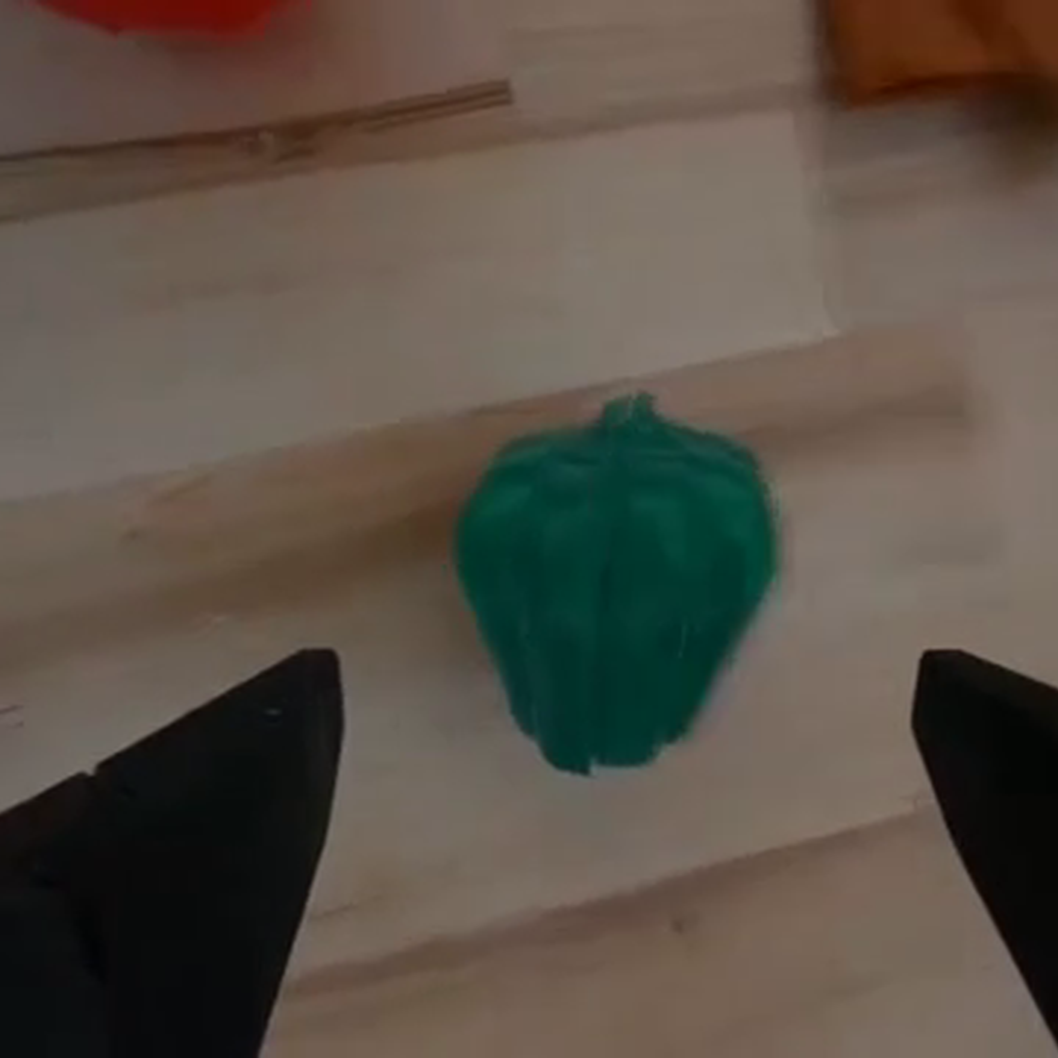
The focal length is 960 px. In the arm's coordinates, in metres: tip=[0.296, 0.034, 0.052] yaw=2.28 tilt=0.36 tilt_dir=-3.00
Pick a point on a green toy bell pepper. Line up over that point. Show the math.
Green toy bell pepper: pixel (615, 583)
Where the gripper would land: (580, 663)
Offset right in the image ≈ 0.005 m
Offset up in the image ≈ 0.012 m
Image right, in the arm's axes = (cos(yaw), sin(yaw)) = (cos(2.28), sin(2.28)) = (-0.651, 0.759)
Image up, in the arm's axes = (-sin(yaw), cos(yaw)) = (-0.759, -0.651)
Move = offset right × image right + offset up × image up = 0.005 × (-0.651, 0.759) + 0.012 × (-0.759, -0.651) = (-0.012, -0.004) m
Target = tip + move = (0.296, 0.034) + (-0.012, -0.004) = (0.284, 0.030) m
Length of the move = √((-0.012)² + (-0.004)²) = 0.013 m
Lined up already (within 0.02 m)? 0.013 < 0.02, so yes
